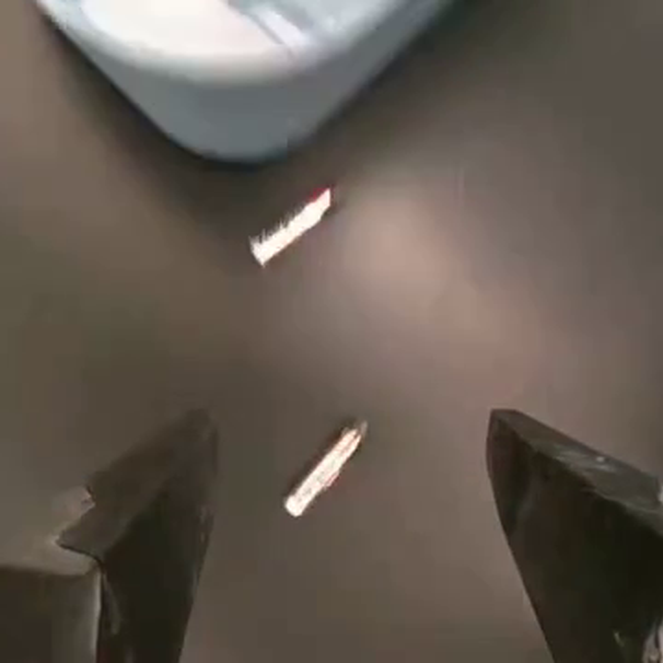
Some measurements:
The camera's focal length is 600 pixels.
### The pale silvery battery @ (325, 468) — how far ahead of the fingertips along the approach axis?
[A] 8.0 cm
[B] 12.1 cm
B

